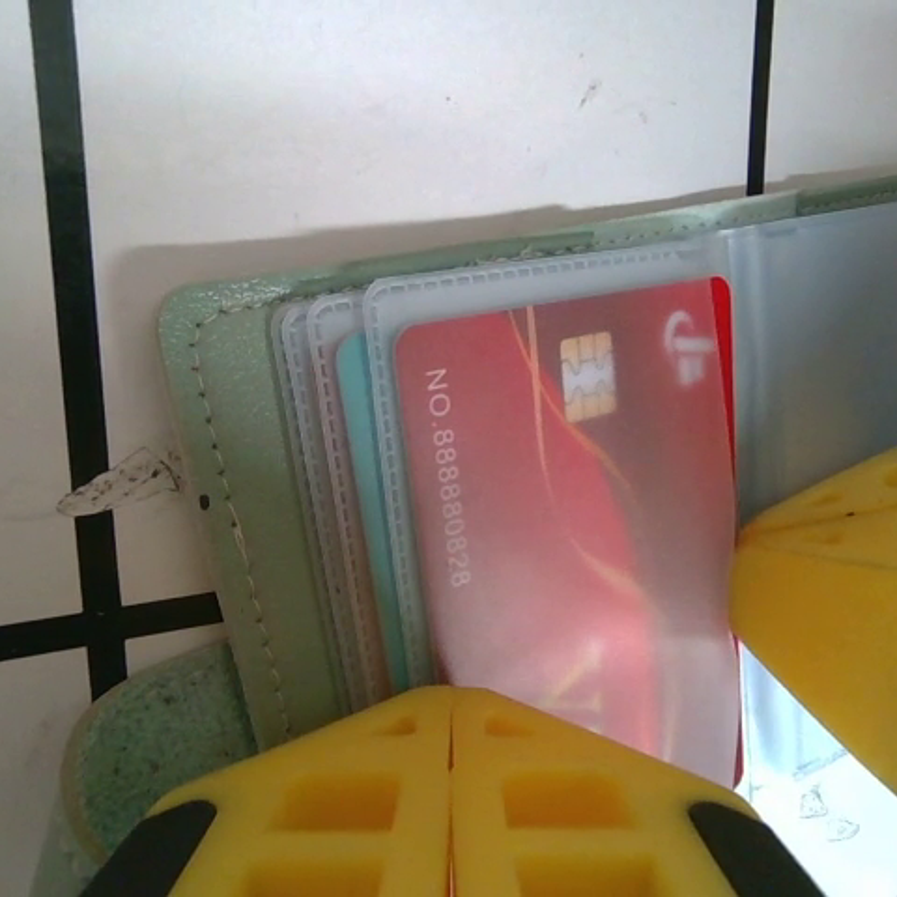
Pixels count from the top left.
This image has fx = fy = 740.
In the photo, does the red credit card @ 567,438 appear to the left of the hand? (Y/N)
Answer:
N.
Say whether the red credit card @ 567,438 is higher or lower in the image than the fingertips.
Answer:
In the image, the red credit card @ 567,438 appears higher than the fingertips.
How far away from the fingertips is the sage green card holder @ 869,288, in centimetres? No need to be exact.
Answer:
roughly 10 cm
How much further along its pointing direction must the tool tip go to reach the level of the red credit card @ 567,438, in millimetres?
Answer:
18 mm or so.
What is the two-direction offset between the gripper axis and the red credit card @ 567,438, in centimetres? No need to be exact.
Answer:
You'd move 1 cm right and 3 cm up.
